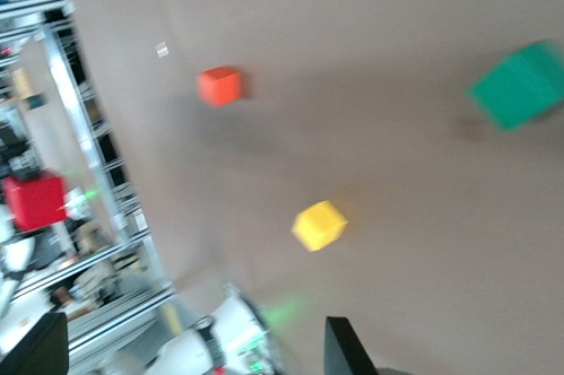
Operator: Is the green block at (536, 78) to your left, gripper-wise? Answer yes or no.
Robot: no
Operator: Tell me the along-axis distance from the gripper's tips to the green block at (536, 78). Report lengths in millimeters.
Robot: 177 mm
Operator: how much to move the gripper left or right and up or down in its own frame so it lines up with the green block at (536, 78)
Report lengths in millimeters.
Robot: right: 246 mm and up: 106 mm
